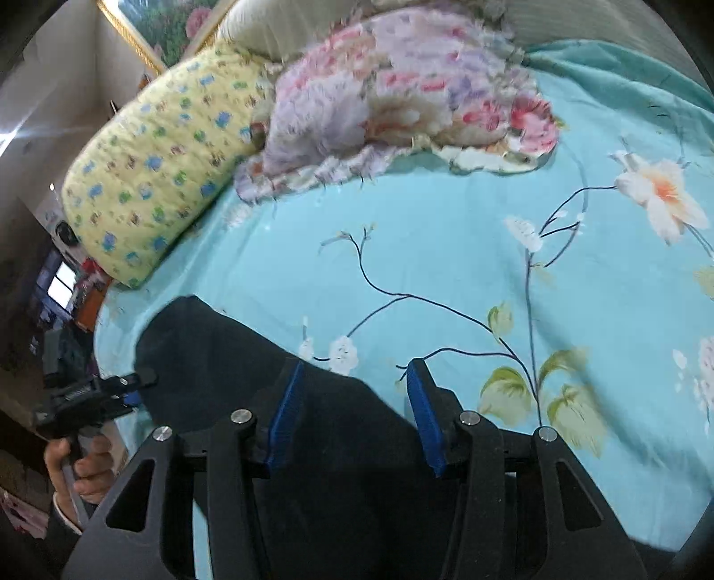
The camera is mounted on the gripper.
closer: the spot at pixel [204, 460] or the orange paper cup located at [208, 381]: Orange paper cup not visible.
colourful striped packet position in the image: No colourful striped packet in view.
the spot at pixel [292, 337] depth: 224 millimeters.
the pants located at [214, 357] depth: 211 millimeters.
